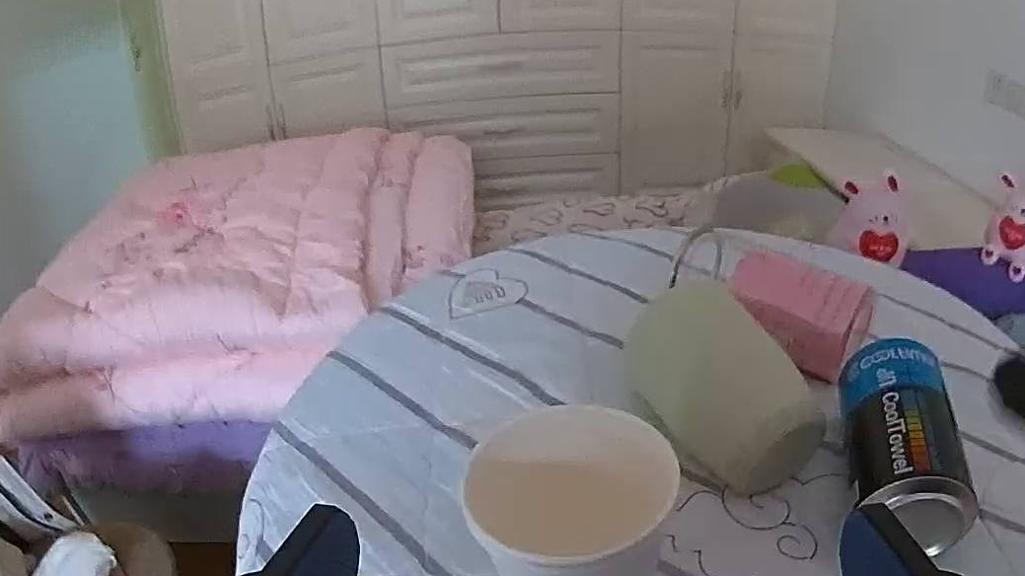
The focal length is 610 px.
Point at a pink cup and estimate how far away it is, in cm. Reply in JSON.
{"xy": [802, 311], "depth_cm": 35.5}
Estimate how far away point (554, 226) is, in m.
1.553
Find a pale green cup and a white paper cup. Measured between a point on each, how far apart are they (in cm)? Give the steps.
Pale green cup: pixel (723, 404), depth ≈ 28.6 cm
White paper cup: pixel (572, 523), depth ≈ 18.2 cm
Difference across the image ≈ 7.3 cm
Depth difference = 28.6 - 18.2 = 10.4 cm
Distance = √(difference across the image² + depth difference²) = √(7.3² + 10.4²) = 12.7 cm
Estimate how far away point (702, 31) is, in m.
1.822
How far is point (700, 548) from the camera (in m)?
0.273
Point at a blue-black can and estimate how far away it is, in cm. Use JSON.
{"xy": [906, 449], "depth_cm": 24.5}
